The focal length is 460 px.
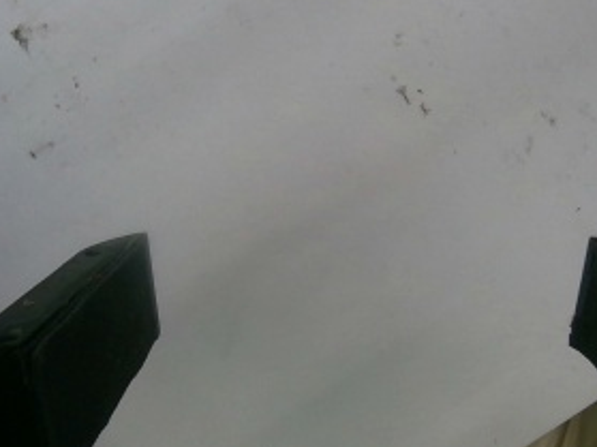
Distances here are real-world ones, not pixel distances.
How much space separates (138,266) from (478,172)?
0.470 ft

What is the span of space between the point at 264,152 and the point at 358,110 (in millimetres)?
40

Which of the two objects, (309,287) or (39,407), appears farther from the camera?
(309,287)

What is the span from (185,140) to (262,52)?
44 mm

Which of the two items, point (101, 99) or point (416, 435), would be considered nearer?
point (101, 99)

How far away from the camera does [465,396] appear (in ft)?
0.659

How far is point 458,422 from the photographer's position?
0.665 ft

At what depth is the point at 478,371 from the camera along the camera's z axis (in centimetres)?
19.9

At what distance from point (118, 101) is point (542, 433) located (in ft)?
0.752

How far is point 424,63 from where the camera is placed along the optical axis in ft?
0.583

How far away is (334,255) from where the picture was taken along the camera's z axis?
18.9cm

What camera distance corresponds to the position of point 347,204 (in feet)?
0.609

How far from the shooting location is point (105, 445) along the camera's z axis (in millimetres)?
200

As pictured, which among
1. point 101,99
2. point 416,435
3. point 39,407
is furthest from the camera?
point 416,435

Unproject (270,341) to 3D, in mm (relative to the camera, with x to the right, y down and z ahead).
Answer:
(-11, 49, 194)

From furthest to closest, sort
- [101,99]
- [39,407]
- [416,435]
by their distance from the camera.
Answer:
[416,435]
[101,99]
[39,407]

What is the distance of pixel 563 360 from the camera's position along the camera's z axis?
7.84 inches

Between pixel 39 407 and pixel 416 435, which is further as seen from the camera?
pixel 416 435

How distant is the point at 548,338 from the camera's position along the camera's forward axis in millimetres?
197

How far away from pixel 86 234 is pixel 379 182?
0.387 feet

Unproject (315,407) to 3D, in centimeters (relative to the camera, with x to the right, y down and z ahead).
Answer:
(0.8, 7.9, 19.9)

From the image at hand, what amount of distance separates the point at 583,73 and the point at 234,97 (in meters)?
0.139

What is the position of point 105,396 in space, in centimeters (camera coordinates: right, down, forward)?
(-3.2, 2.9, 7.8)
